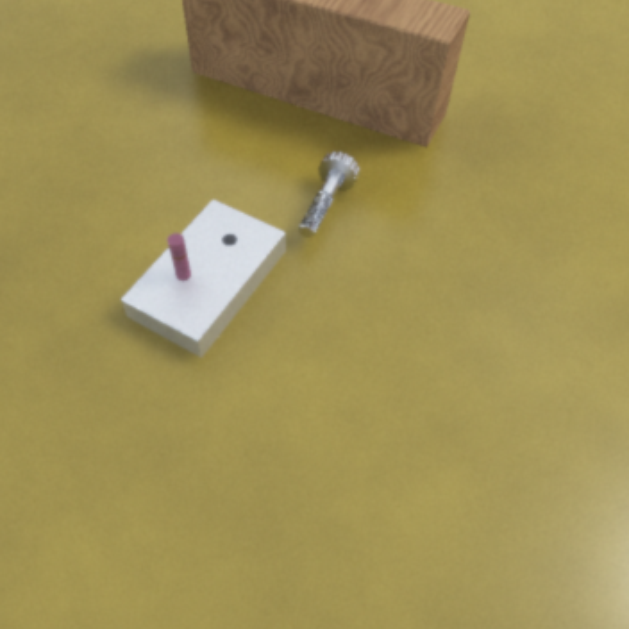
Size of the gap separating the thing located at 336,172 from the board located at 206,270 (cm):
0.7
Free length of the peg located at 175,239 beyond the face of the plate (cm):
2.2
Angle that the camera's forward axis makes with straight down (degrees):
35
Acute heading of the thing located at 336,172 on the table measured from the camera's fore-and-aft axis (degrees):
20
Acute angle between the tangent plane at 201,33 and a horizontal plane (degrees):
90
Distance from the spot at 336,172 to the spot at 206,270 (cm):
8.1
